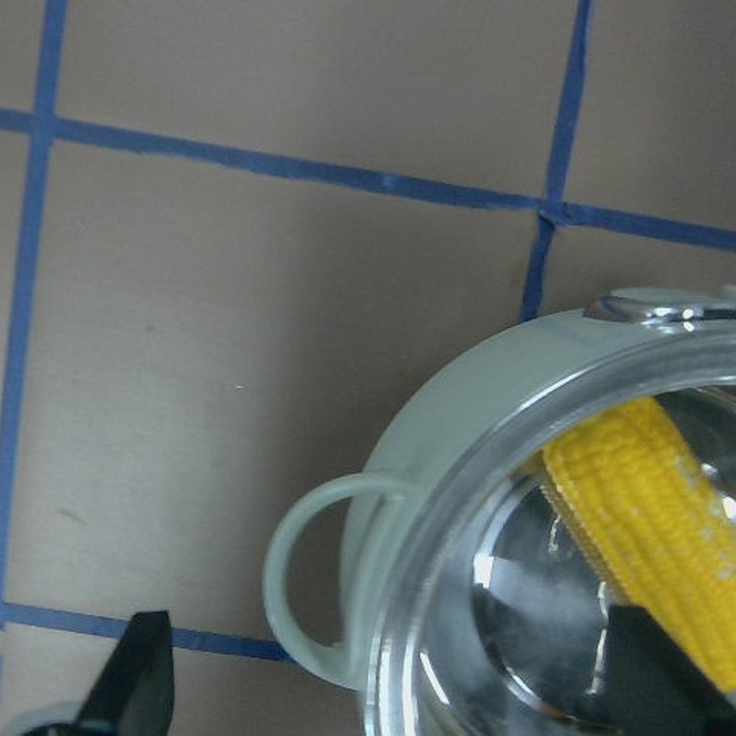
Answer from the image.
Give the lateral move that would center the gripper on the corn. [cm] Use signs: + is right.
+11.2
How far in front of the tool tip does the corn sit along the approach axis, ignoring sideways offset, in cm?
13.0
